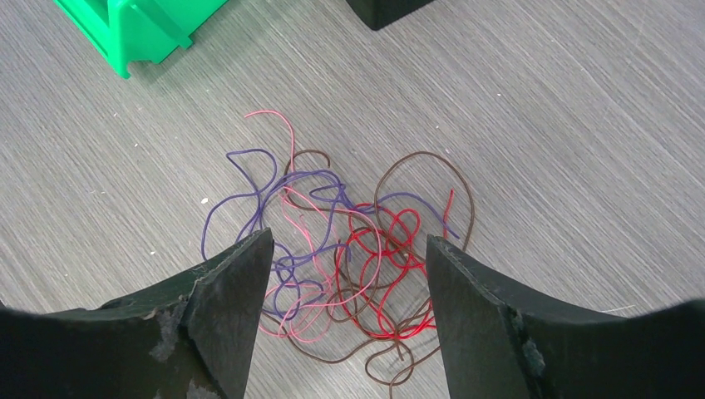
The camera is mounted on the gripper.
How far would the fingers have to move in a straight line to touch the green tray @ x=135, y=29?
a: 40 cm
b: 8 cm
c: 24 cm
d: 14 cm
=> c: 24 cm
